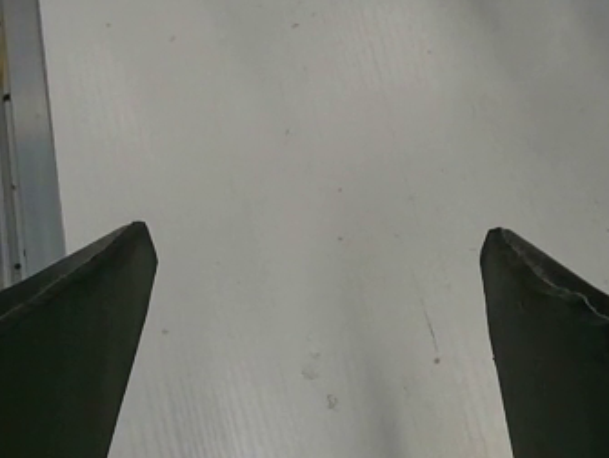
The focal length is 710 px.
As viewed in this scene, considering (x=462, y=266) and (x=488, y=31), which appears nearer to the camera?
(x=462, y=266)

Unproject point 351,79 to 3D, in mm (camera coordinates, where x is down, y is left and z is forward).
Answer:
(-76, -24, 356)

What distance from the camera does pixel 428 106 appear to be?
0.346m

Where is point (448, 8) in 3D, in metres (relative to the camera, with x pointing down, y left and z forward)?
(-0.116, -0.075, 0.362)

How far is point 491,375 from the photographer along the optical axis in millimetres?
306

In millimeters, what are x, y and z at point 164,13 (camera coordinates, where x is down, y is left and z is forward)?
(-117, 76, 382)

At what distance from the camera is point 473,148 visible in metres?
0.337

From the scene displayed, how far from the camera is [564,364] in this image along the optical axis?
0.315 ft

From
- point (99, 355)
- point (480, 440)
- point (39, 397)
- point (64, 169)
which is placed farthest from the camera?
point (64, 169)

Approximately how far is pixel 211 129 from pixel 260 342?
109 millimetres

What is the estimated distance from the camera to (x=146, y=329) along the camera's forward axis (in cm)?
33.1

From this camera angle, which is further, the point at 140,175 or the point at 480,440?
the point at 140,175

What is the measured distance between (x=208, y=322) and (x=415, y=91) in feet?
0.489

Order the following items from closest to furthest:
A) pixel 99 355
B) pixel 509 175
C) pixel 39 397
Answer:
pixel 39 397 → pixel 99 355 → pixel 509 175

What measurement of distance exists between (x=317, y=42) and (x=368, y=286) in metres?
0.131

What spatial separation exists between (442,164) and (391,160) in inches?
0.96

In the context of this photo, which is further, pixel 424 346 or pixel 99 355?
pixel 424 346

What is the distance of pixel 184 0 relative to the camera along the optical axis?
38.3 cm

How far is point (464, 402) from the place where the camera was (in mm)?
304

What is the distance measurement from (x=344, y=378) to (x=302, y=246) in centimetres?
6.3

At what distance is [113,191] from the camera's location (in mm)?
354

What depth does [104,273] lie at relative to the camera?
125 mm

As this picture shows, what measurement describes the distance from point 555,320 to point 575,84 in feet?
0.896
